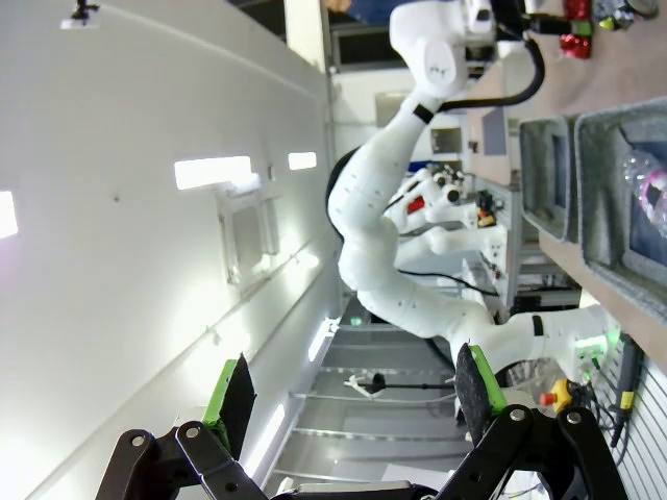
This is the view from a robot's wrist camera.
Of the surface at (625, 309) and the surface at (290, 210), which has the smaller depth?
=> the surface at (625, 309)
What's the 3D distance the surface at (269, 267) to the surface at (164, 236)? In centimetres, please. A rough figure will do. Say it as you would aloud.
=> one hundred sixty centimetres
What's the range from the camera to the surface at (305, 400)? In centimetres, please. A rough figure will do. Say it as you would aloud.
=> four hundred thirty-one centimetres
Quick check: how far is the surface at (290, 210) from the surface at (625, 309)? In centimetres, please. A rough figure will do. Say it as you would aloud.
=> three hundred ninety-seven centimetres
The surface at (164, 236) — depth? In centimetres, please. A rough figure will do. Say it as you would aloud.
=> two hundred thirteen centimetres
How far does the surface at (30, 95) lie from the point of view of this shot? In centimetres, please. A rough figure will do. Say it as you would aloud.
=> one hundred thirteen centimetres
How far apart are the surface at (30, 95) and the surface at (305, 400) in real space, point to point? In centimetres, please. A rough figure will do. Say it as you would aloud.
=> four hundred seven centimetres
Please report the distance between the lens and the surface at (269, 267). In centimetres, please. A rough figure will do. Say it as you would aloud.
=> three hundred sixty-seven centimetres
